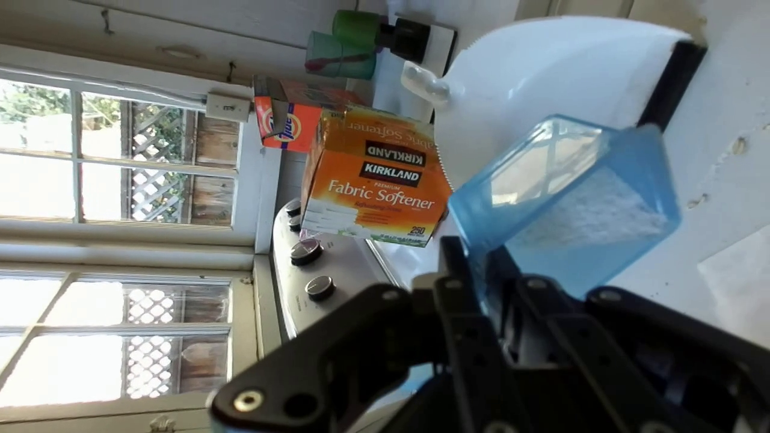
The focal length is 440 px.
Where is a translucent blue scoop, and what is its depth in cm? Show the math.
Position in the image: (593, 246)
Opposite edges: (463, 241), (669, 171)
Size in the image = √((669 − 463)² + (241 − 171)²) = 218 px
True size ≈ 7.3 cm
Distance = focal length × true size / size in the image = 440 × 7.3 / 218 = 14.7 cm
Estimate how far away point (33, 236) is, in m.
1.346
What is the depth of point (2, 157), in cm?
138.9
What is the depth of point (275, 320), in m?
1.089
